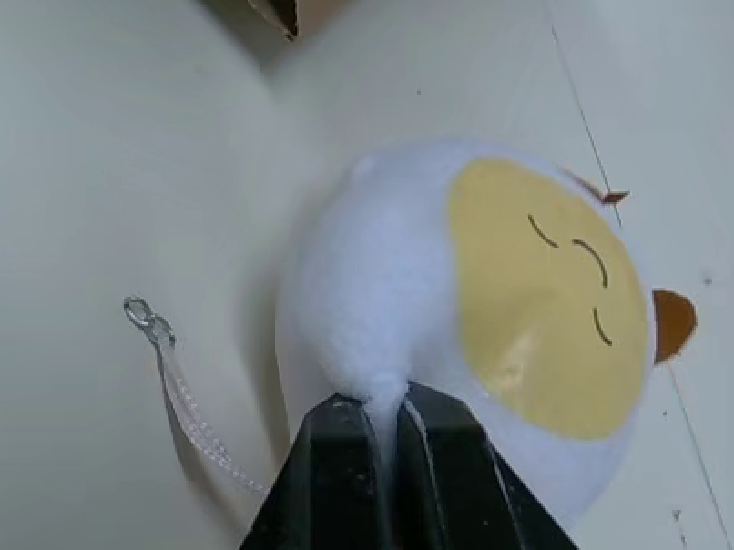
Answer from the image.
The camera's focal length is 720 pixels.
Who's farther from the camera here, point column 550, row 179 or point column 521, row 8?
[A] point column 550, row 179
[B] point column 521, row 8
[B]
Does point column 478, row 498 sit beyond the 4 cm mark from the camera?
[A] No
[B] Yes
[B]
Distance of point column 534, row 177 from the lens?
[A] 13.7 cm
[B] 19.3 cm
[A]
If I'm looking through this camera, how far away is point column 436, row 301?
[A] 49.7 cm
[B] 10.8 cm
[C] 18.0 cm
[D] 29.9 cm
[B]
